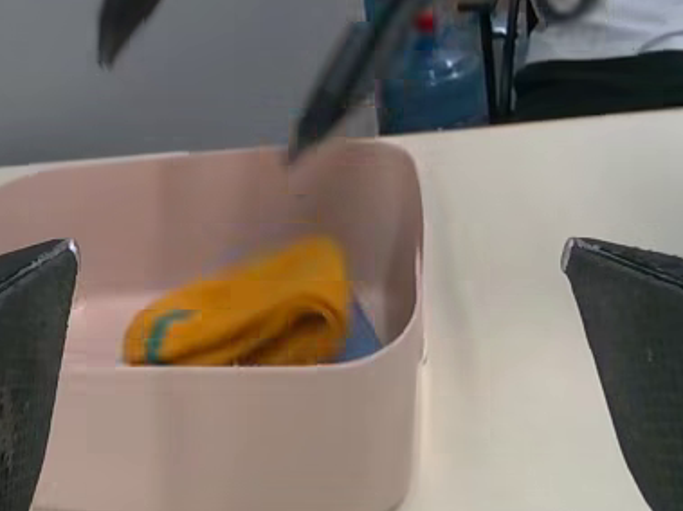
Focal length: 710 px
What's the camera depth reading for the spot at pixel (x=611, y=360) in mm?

Roughly 96 millimeters

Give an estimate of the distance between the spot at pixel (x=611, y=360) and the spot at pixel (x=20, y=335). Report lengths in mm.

Roughly 71 millimeters

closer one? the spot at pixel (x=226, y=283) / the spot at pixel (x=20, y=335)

The spot at pixel (x=20, y=335)

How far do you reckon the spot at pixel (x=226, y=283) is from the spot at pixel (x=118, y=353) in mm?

Roughly 98 millimeters

